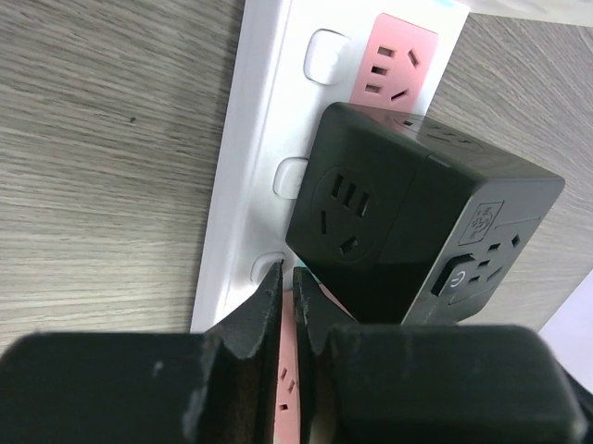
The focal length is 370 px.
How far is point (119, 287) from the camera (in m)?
0.154
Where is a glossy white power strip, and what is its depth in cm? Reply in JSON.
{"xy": [276, 105], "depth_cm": 11.1}
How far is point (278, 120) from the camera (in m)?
0.114
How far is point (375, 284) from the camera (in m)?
0.109
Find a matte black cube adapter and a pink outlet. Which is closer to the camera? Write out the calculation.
Matte black cube adapter: at (414, 216), depth ≈ 9.6 cm
Pink outlet: at (400, 48), depth ≈ 12.4 cm
Compare the depths: 9.6 < 12.4
Answer: matte black cube adapter
